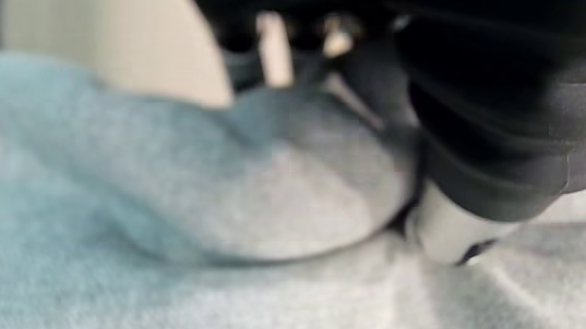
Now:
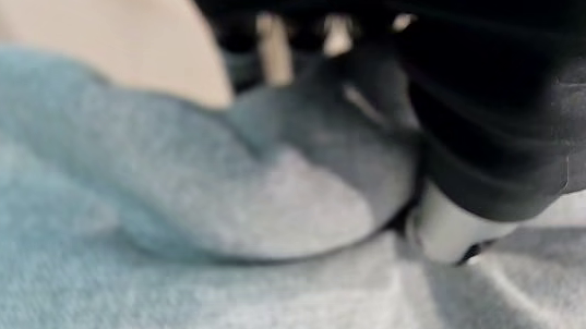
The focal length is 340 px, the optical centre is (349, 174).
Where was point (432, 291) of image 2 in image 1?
[429, 287]
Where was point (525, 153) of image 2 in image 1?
on the gripper
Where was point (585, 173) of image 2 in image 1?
on the gripper
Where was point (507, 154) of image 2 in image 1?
on the gripper
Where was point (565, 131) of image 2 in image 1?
on the gripper
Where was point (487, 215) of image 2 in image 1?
on the gripper
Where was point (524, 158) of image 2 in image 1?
on the gripper
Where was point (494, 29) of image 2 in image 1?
on the gripper
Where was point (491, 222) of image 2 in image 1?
on the gripper
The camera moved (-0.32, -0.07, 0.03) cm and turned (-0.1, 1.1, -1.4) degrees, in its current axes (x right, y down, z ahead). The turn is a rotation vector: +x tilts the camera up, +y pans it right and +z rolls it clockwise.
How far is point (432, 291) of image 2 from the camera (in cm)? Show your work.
Match in image 1: (429, 287)
Lens distortion: small
Without the rotation = (429, 287) rotated by (0.1, -1.1, 1.4) degrees = (419, 288)
Disparity in x = 419 - 432 = -13 px
Pixels from centre = 419 - 349 = 70 px
Depth = (focal length * move right - pixels from centre * move ahead) / disparity = (340 * (-0.32) - 70 * 0.03) / (-13) = (-108.8 - 2.1) / (-13) = -110.9 / (-13) = 8.5 cm
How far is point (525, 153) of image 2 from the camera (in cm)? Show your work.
Match in image 1: it moves with the camera, so can't triangulate
Depth: about 6.0 cm
